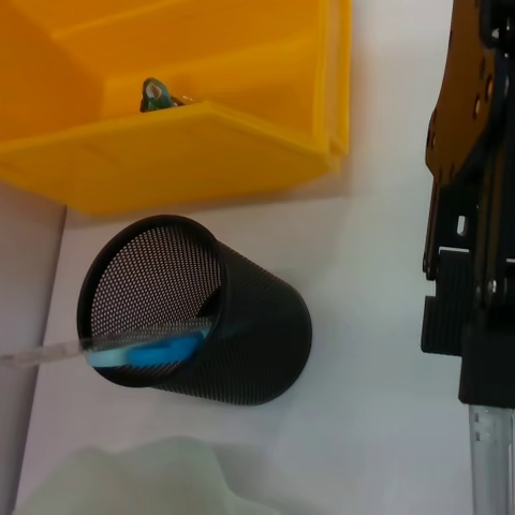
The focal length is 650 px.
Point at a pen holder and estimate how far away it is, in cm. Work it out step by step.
Pixel: (163, 273)
Edges: (81, 290), (310, 327)
Span in the image = sqrt((310 - 81)^2 + (327 - 290)^2) = 232 px
Actual span ≈ 12.6 cm
Distance = focal length * actual span / span in the image = 650 * 12.6 / 232 = 35.3 cm
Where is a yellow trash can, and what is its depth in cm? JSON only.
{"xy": [263, 64], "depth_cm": 46.0}
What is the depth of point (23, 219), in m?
0.448
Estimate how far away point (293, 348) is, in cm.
36.4
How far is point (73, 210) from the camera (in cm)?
48.3
